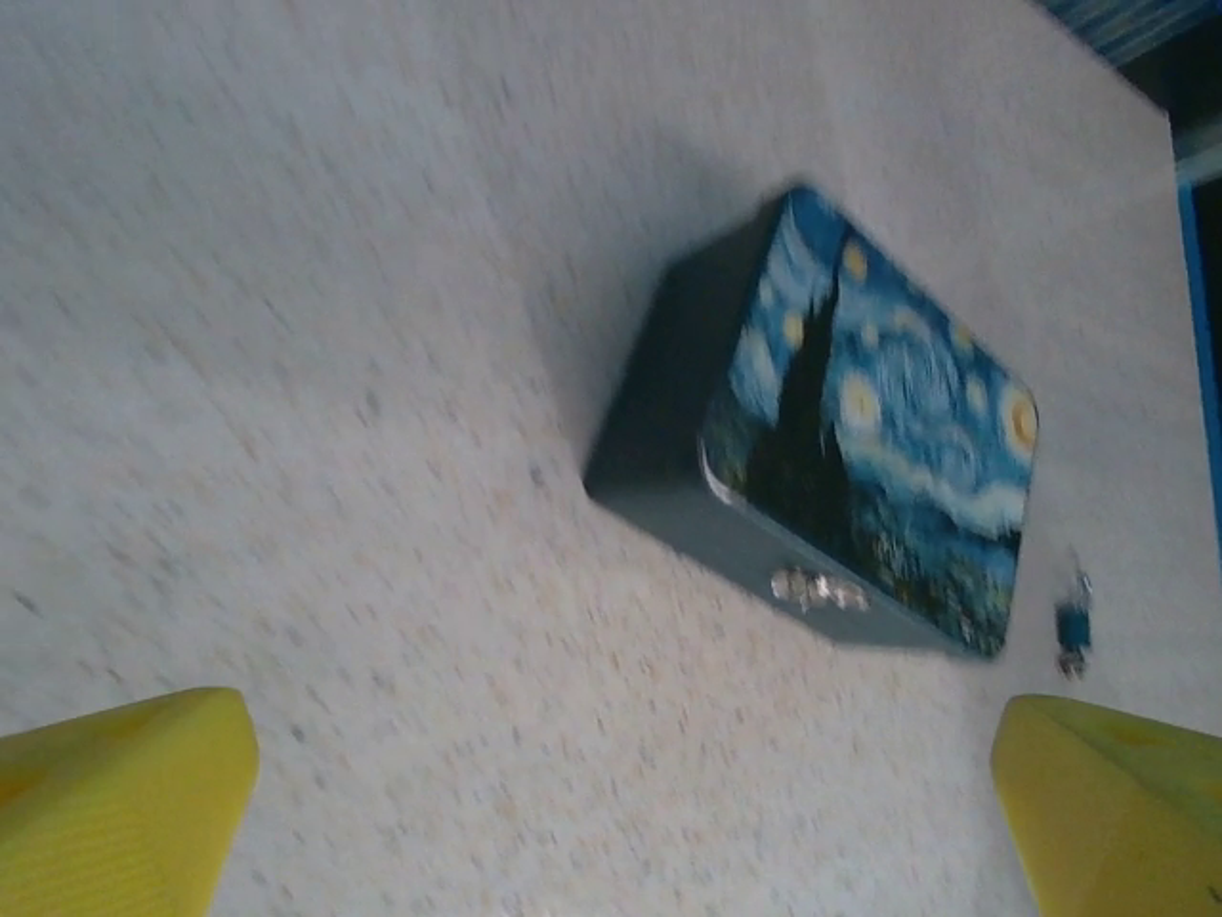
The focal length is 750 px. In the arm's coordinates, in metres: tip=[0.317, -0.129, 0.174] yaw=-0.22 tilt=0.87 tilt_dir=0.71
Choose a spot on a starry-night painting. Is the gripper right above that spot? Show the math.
Starry-night painting: at (863, 421)
Spot straight below the gripper: (309, 651)
Offset right in the image ≈ 0.168 m
Offset up in the image ≈ 0.080 m
Image right, in the arm's axes = (cos(yaw), sin(yaw)) = (cos(-0.22), sin(-0.22)) = (0.976, -0.218)
Image up, in the arm's axes = (-sin(yaw), cos(yaw)) = (0.218, 0.976)
Move = offset right × image right + offset up × image up = 0.168 × (0.976, -0.218) + 0.080 × (0.218, 0.976) = (0.181, 0.041) m
New position = tip + move = (0.317, -0.129) + (0.181, 0.041) = (0.498, -0.088) m
Distance to move = √(0.181² + 0.041²) = 0.186 m
Lined up (within 0.02 m)? 0.186 ≥ 0.02, so no
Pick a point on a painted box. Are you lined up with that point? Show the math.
Painted box: at (812, 430)
Spot straight below the gripper: (309, 651)
Offset right in the image ≈ 0.141 m
Offset up in the image ≈ 0.072 m
Image right, in the arm's axes = (cos(yaw), sin(yaw)) = (cos(-0.22), sin(-0.22)) = (0.976, -0.218)
Image up, in the arm's axes = (-sin(yaw), cos(yaw)) = (0.218, 0.976)
Move = offset right × image right + offset up × image up = 0.141 × (0.976, -0.218) + 0.072 × (0.218, 0.976) = (0.153, 0.040) m
New position = tip + move = (0.317, -0.129) + (0.153, 0.040) = (0.470, -0.089) m
Distance to move = √(0.153² + 0.040²) = 0.158 m
Lined up (within 0.02 m)? 0.158 ≥ 0.02, so no
